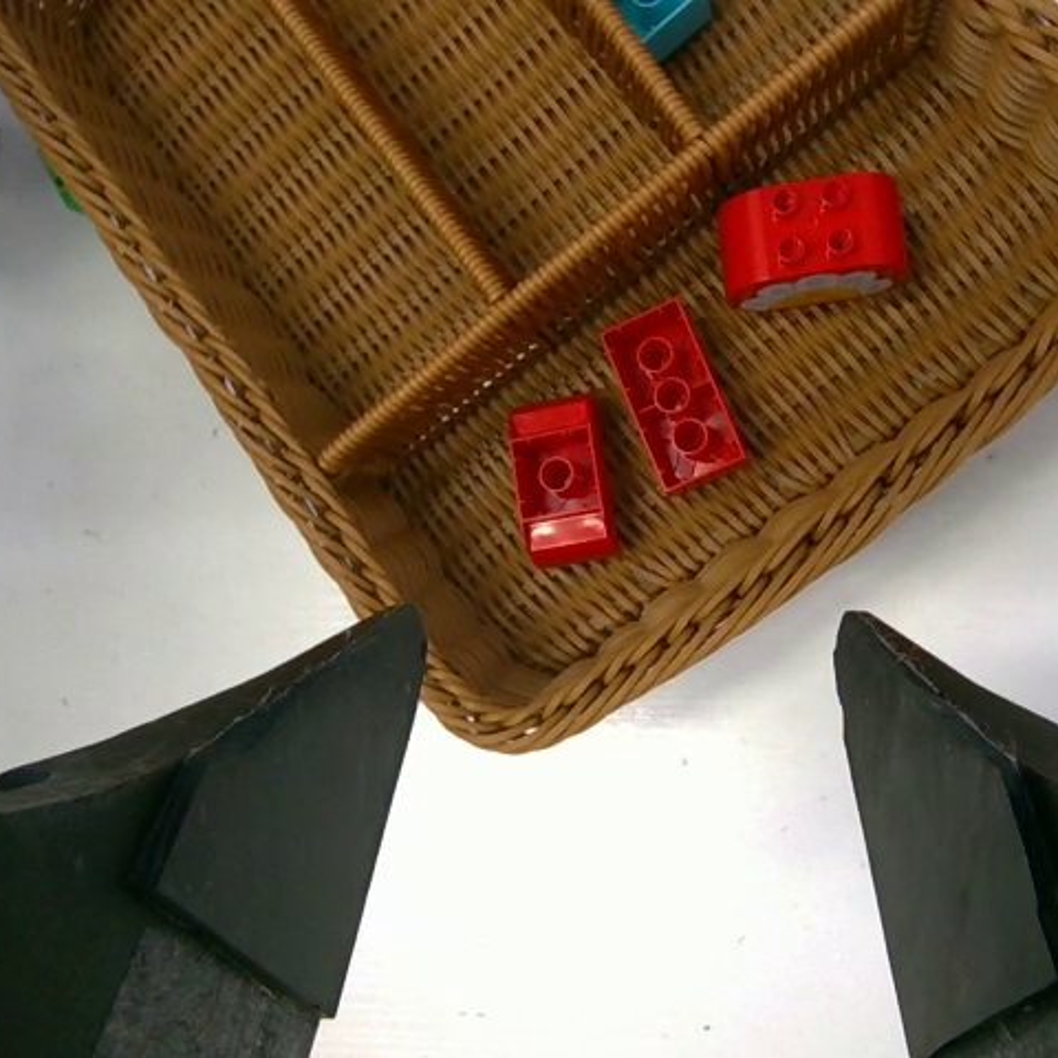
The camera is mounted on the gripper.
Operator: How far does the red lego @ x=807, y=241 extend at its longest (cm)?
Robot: 6.0
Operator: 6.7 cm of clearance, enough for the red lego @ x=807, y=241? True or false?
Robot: True.
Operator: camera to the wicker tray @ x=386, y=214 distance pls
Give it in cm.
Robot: 35.0
